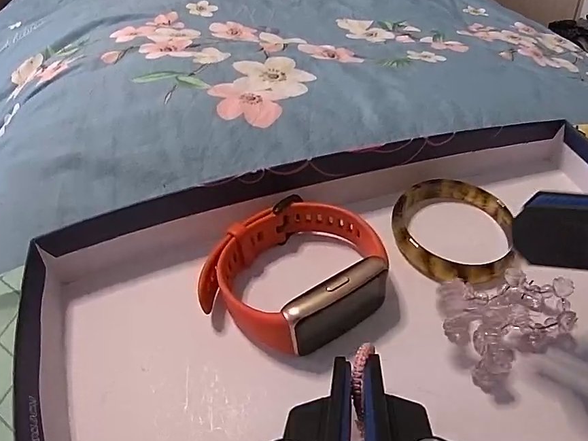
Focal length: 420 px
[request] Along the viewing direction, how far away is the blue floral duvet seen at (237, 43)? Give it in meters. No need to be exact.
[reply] around 0.49 meters
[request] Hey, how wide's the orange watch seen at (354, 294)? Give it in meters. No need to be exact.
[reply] around 0.06 meters
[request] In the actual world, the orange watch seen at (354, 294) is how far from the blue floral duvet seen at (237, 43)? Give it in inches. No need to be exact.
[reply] around 19 inches
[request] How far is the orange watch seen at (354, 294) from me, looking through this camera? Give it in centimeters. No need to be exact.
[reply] around 14 centimeters
